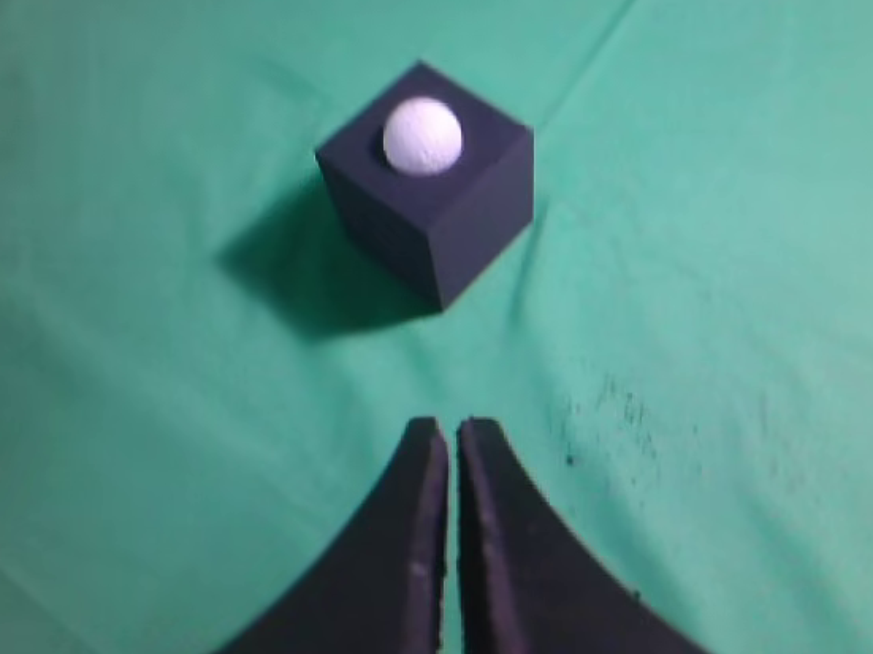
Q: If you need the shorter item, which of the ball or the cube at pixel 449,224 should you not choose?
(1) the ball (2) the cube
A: 2
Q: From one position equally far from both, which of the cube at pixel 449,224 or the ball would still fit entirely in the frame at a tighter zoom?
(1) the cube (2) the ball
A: 2
